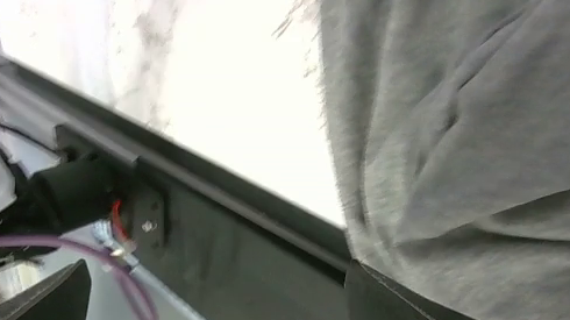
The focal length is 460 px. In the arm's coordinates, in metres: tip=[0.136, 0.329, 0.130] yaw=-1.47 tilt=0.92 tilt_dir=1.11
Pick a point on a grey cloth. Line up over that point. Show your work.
Grey cloth: pixel (461, 32)
Spot straight below the gripper: (397, 183)
Error right in the picture ≈ 0.017 m
Error up in the picture ≈ 0.070 m
Picture right, in the arm's axes = (cos(yaw), sin(yaw)) = (cos(-1.47), sin(-1.47)) = (0.101, -0.995)
Picture up, in the arm's axes = (-sin(yaw), cos(yaw)) = (0.995, 0.101)
Move = error right × picture right + error up × picture up = 0.017 × (0.101, -0.995) + 0.070 × (0.995, 0.101) = (0.071, -0.010) m
Target = tip + move = (0.136, 0.329) + (0.071, -0.010) = (0.207, 0.319) m
Distance to move = √(0.071² + (-0.010)²) = 0.072 m
Lined up already (within 0.02 m)? 0.072 ≥ 0.02, so no
